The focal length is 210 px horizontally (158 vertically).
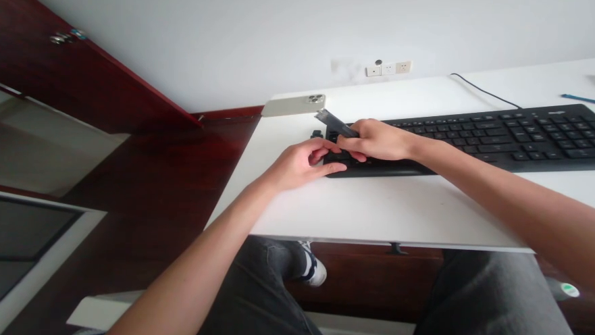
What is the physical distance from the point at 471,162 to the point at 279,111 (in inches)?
16.54

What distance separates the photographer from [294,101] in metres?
0.504

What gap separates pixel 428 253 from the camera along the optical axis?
83.1cm

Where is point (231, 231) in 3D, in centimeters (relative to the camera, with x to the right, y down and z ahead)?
(-8.5, 11.1, 32.6)

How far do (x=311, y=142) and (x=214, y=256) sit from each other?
23.6cm

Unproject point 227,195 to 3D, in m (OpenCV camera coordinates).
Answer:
(-0.120, 0.060, 0.412)

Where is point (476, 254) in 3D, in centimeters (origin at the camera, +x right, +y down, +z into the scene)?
(32.3, 20.6, 37.3)

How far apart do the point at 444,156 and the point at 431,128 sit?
0.433 feet

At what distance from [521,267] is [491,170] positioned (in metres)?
0.292

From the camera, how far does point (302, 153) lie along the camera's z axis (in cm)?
32.8

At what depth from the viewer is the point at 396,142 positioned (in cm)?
25.1

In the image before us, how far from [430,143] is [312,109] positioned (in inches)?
12.37

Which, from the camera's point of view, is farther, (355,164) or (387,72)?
(387,72)

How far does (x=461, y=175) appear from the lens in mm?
218

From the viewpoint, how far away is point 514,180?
0.196m

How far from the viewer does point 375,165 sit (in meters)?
0.324

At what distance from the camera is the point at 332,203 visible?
1.038 ft

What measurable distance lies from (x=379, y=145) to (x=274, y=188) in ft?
0.572

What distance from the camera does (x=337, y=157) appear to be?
0.355 meters
